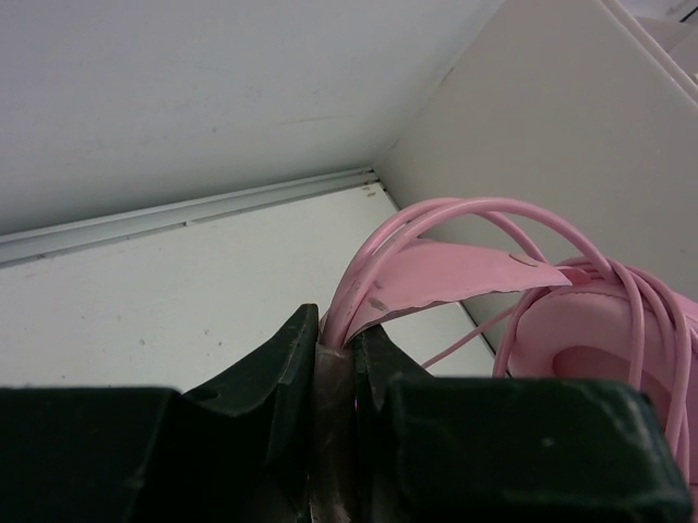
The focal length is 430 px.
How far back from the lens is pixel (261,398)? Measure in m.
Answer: 0.068
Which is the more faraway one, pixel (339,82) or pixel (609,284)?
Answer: pixel (339,82)
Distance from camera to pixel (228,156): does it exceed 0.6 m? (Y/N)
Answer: Y
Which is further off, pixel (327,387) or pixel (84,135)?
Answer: pixel (84,135)
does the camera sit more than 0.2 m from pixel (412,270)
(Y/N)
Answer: N
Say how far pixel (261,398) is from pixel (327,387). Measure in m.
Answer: 0.047
